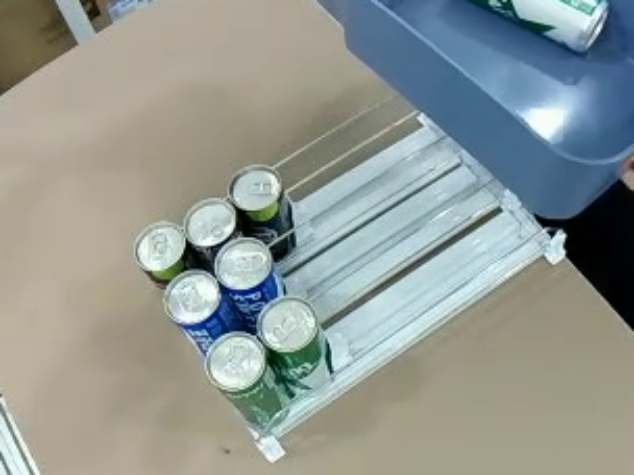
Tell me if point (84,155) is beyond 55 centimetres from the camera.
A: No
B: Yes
B
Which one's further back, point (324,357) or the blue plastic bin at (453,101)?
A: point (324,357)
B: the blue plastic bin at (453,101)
A
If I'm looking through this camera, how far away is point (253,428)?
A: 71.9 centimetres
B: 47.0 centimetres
A
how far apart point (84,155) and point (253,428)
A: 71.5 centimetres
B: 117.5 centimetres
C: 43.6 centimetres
C
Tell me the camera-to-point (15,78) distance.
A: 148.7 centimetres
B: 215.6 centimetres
B
